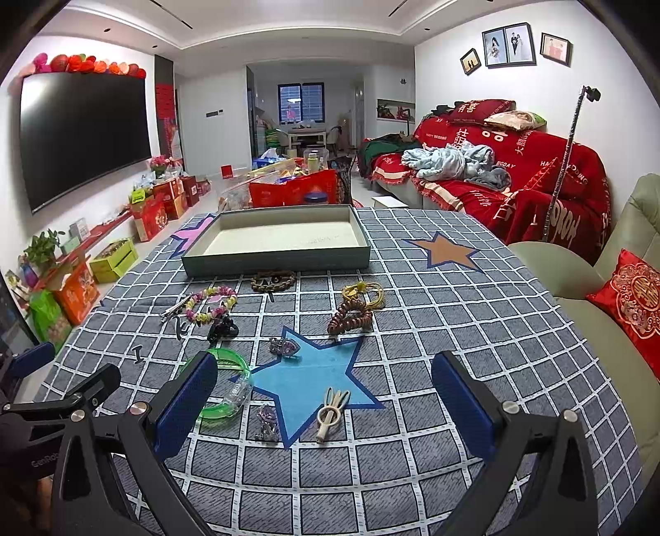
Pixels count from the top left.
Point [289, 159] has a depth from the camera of 113.1cm.
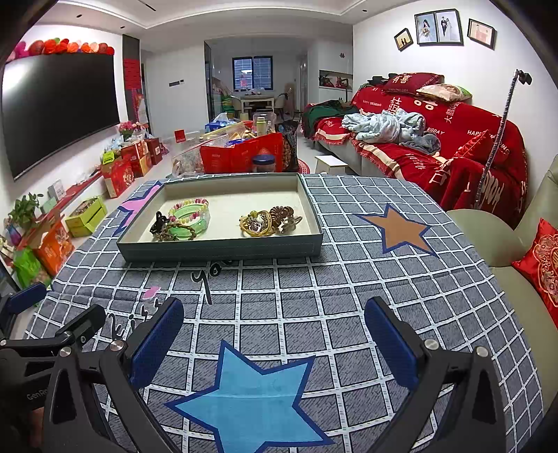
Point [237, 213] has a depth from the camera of 36.5cm.
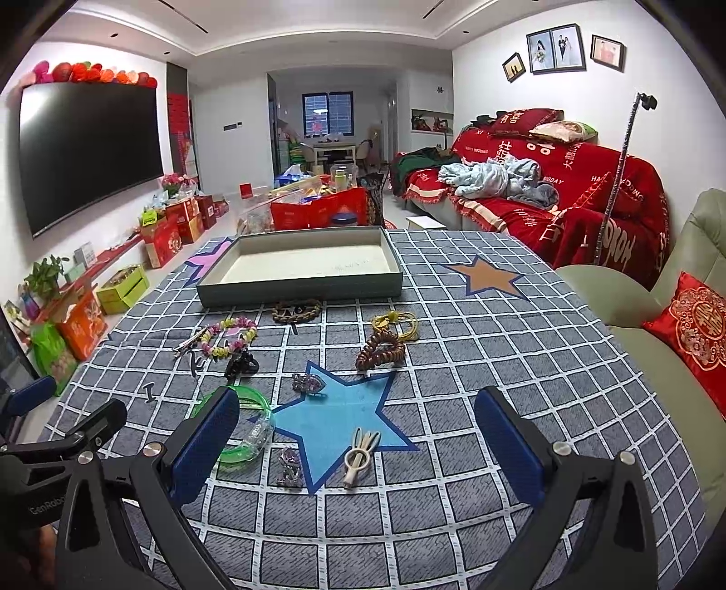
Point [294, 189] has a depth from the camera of 116.3cm.
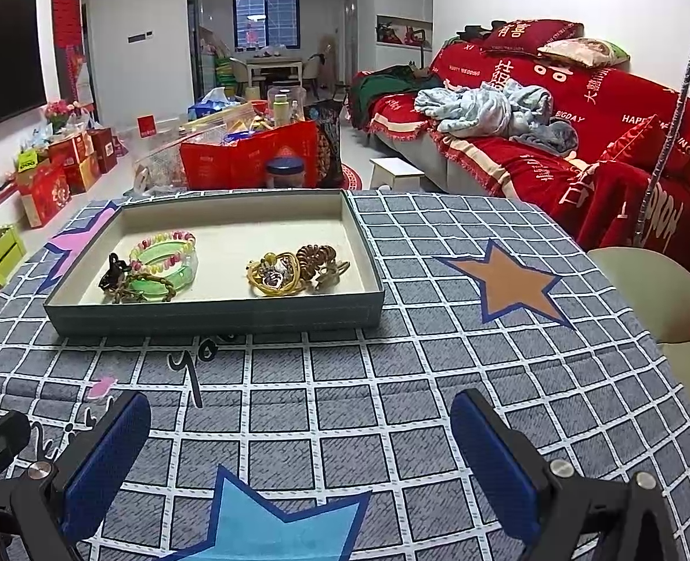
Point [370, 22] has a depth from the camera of 384.9cm.
